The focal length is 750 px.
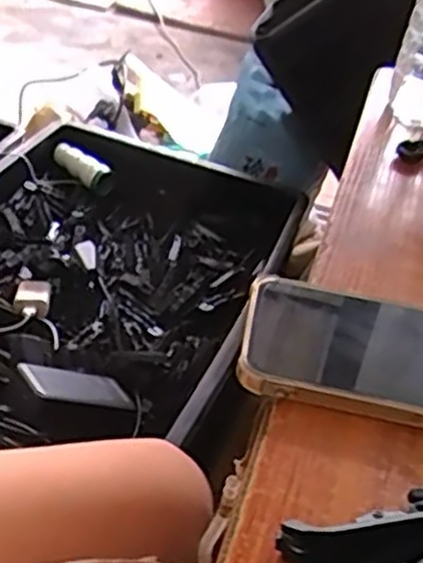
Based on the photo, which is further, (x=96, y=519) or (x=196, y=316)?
(x=196, y=316)

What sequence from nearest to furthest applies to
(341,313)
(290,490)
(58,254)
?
(290,490), (341,313), (58,254)

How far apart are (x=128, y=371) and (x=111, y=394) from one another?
5.6 cm

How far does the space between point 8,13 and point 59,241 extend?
164.1cm

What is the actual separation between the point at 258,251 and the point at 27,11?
66.25 inches

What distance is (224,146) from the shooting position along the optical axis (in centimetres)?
125.0

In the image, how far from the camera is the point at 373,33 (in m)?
0.953

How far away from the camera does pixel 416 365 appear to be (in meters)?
0.370

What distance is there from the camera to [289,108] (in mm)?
1121

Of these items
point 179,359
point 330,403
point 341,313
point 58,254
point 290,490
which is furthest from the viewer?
point 58,254

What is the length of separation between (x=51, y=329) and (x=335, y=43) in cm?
52.2

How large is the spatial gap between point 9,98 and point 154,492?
182.2 centimetres

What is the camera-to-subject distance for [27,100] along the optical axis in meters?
1.500

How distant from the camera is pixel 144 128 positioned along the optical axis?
4.602 ft

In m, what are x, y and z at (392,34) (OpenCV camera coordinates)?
(0.216, -0.296, 0.933)

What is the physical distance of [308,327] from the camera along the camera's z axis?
0.393 m

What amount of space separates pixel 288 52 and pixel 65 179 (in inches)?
14.53

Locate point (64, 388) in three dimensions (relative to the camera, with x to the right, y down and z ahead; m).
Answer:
(-0.142, 0.104, 0.718)

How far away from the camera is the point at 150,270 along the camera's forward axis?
99.3 centimetres

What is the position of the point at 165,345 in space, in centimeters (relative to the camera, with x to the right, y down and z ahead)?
(-5.5, 7.5, 87.9)

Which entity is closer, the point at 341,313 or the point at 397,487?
the point at 397,487

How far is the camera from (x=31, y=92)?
4.896ft

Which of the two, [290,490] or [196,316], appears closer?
[290,490]
